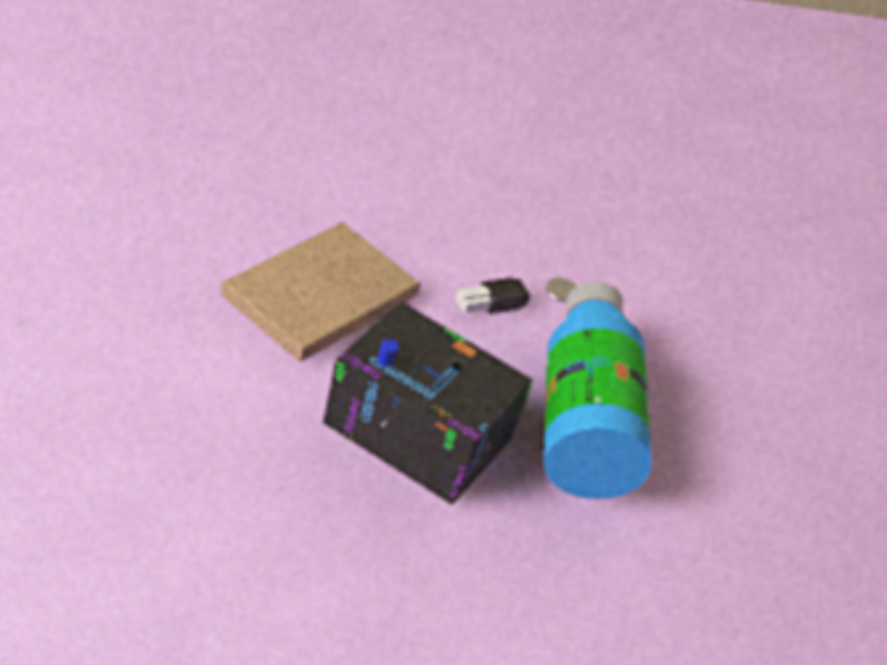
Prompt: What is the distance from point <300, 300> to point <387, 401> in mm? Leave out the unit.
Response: 102

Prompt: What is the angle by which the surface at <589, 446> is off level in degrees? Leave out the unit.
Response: 90

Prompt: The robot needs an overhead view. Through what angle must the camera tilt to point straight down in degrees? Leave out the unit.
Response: 48

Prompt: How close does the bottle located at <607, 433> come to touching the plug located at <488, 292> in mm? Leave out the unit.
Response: 24

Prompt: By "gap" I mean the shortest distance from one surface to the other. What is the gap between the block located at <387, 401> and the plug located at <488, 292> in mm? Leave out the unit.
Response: 59

